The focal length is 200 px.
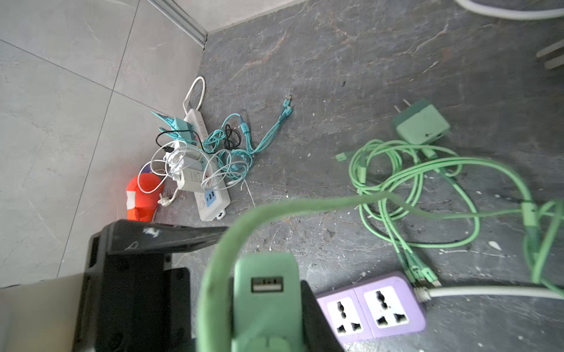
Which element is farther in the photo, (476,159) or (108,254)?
(476,159)

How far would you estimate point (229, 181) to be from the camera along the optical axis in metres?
0.457

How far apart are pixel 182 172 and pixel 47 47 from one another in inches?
17.16

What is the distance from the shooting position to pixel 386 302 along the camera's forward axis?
0.714 feet

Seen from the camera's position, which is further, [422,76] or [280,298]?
[422,76]

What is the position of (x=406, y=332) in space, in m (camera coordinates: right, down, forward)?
(0.142, 0.152, 0.204)

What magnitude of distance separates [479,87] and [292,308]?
0.311 metres

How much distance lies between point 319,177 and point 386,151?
102 mm

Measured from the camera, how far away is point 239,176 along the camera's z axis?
1.415ft

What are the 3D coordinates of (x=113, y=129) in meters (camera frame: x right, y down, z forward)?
(-0.461, -0.128, 0.584)

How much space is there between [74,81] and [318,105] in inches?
24.14

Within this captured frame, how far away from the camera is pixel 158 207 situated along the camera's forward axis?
641 millimetres

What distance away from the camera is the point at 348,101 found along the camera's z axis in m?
0.316

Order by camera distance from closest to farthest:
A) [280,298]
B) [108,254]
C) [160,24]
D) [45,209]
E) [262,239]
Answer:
[280,298]
[108,254]
[262,239]
[45,209]
[160,24]

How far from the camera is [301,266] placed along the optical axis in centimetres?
31.5

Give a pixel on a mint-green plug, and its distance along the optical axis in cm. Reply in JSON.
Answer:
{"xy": [265, 292], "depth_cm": 7.3}

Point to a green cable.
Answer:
(305, 205)

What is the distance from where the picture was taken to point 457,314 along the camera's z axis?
20.5cm

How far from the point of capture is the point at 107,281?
12.1 centimetres
